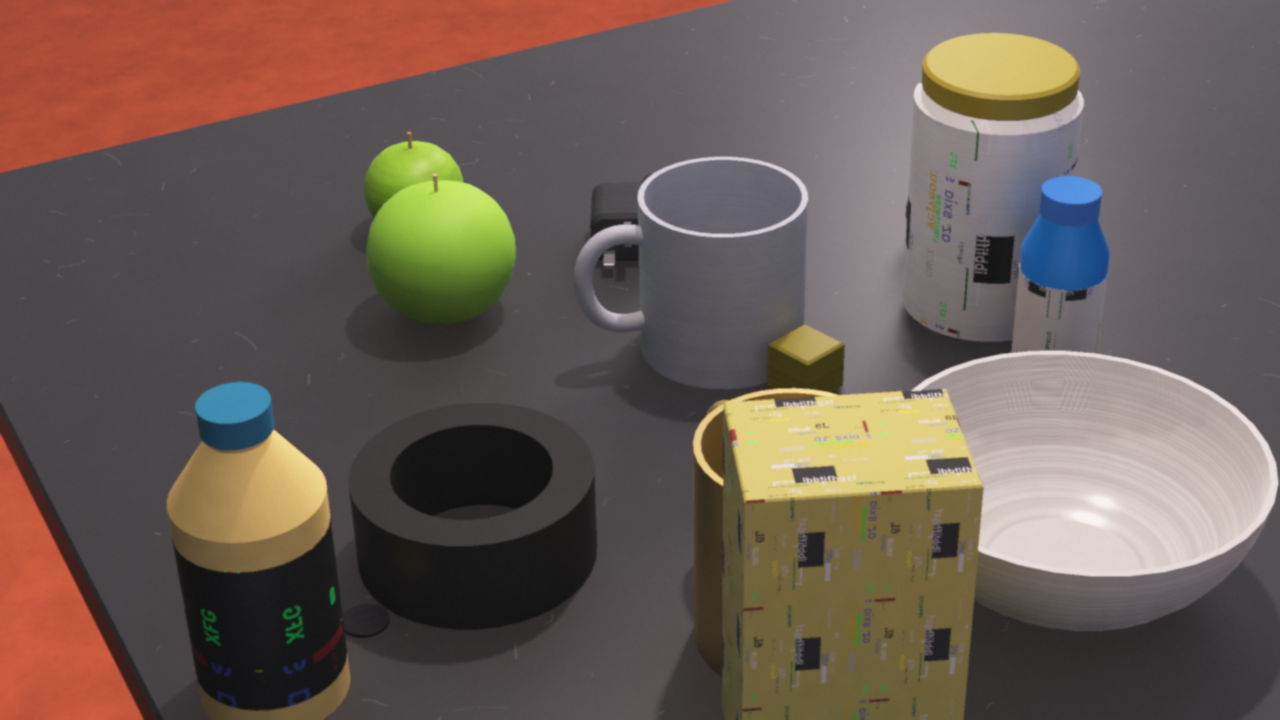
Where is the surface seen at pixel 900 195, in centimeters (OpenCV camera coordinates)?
(16.2, -10.2, 127.9)

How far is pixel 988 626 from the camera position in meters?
0.930

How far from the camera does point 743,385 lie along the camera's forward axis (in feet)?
3.603

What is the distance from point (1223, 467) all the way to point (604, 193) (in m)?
0.420

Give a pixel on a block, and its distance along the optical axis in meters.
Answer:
[806, 361], 1.068 meters

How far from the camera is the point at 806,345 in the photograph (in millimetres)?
1080

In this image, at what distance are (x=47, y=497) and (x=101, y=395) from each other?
9.1 centimetres

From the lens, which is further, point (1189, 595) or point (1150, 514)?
point (1150, 514)

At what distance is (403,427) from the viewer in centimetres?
98.8

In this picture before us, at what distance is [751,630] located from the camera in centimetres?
78.0

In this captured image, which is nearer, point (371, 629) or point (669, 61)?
point (371, 629)

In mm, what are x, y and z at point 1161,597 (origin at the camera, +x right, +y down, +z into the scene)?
(220, 100, 869)

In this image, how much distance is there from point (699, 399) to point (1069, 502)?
0.675 feet

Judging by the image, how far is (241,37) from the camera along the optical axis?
10.144ft

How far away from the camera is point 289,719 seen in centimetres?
87.5

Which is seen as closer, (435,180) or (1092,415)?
(1092,415)

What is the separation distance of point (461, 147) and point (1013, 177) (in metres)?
0.420

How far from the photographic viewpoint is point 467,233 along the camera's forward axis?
3.660ft
